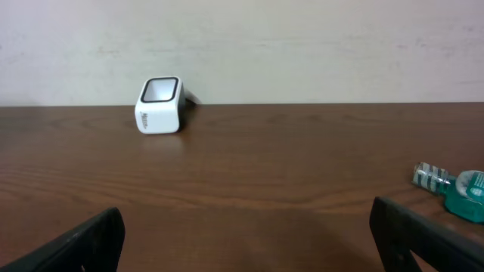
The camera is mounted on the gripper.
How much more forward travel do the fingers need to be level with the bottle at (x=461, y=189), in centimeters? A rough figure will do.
Roughly 16 centimeters
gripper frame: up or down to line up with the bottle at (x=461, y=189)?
Down
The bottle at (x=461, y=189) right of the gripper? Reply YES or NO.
YES
